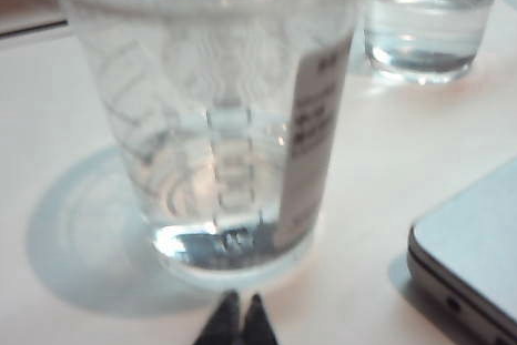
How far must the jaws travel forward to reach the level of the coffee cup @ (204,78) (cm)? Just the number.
4.4
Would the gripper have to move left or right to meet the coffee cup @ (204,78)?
left
